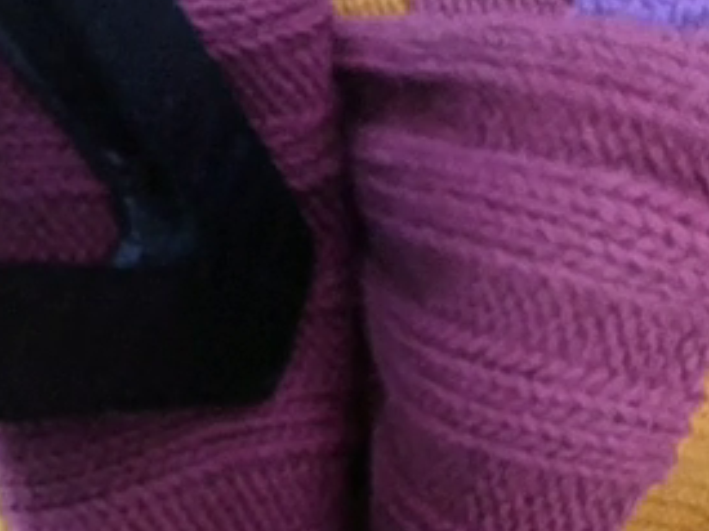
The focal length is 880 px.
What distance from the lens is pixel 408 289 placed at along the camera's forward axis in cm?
6.2

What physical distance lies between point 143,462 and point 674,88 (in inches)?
1.70

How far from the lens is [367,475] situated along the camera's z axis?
73mm

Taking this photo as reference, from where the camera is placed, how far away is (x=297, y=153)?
0.217 ft

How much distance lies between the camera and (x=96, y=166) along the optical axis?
2.31 inches

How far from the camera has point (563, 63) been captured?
0.05 m

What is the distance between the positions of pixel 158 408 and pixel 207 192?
0.01m

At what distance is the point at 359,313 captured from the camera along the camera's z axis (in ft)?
0.23

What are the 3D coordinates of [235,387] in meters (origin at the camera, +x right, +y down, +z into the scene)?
(-0.009, 0.009, 0.063)

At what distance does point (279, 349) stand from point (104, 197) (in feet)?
0.06

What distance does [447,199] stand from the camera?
0.06 metres

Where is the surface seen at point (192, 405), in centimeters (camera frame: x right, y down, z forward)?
(-1.1, 1.0, 6.1)

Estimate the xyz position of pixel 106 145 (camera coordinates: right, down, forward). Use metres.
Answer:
(-0.016, -0.008, 0.057)

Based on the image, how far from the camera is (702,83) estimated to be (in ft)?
0.15

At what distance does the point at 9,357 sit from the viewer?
0.159ft

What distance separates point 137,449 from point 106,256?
1.4 centimetres

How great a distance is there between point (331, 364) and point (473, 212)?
1.9 centimetres

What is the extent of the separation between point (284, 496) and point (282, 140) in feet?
0.09
